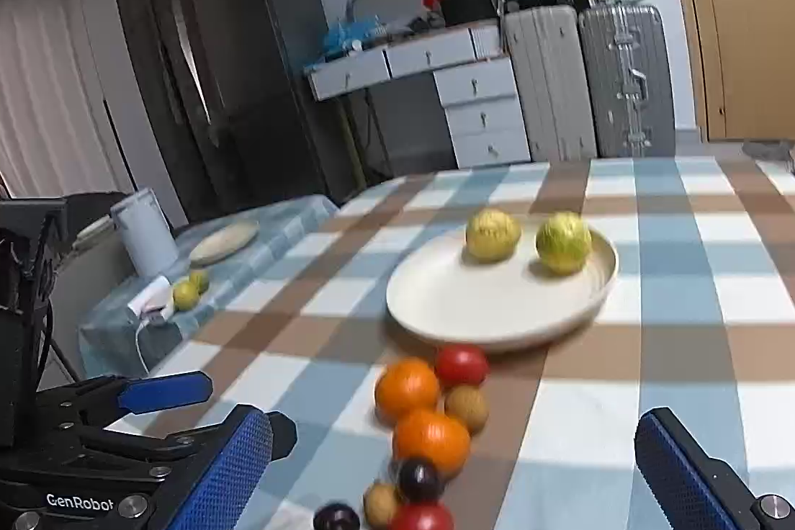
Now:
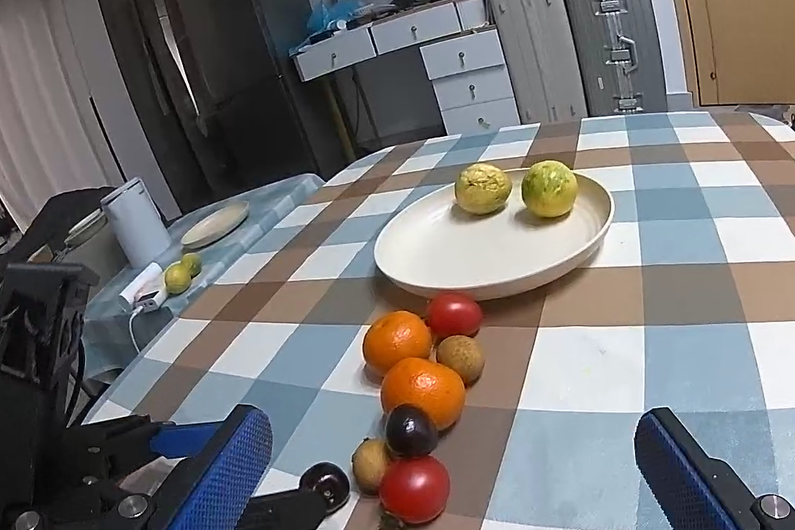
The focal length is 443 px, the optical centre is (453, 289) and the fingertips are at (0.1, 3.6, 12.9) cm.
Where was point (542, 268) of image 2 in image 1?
[548, 324]
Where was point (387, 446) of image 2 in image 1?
[397, 491]
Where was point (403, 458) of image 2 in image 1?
[412, 502]
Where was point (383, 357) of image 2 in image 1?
[394, 404]
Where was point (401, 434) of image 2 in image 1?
[411, 482]
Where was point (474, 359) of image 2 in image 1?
[479, 410]
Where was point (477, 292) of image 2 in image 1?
[484, 344]
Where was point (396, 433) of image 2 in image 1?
[407, 481]
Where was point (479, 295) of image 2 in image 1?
[486, 347]
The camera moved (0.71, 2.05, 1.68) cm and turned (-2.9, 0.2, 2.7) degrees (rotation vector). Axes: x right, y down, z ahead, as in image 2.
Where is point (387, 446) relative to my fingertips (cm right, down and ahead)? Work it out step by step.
In image 1: (397, 491)
Lens distortion: too large to triangulate
Depth ≈ 21.0 cm
Right of the camera ≈ -3.3 cm
Down from the camera ≈ 7.9 cm
From the fingertips = (right, down, depth) - fingertips = (-3.3, 7.9, 21.0) - (0.1, 3.6, 12.9) = (-3.4, 4.3, 8.1) cm
Would closing now pinch that exact spot? no
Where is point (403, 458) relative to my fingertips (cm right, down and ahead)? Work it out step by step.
In image 1: (412, 502)
Lens distortion: too large to triangulate
Depth ≈ 19.2 cm
Right of the camera ≈ -2.3 cm
Down from the camera ≈ 7.8 cm
From the fingertips = (right, down, depth) - fingertips = (-2.3, 7.8, 19.2) - (0.1, 3.6, 12.9) = (-2.4, 4.2, 6.3) cm
Would closing now pinch that exact spot? no
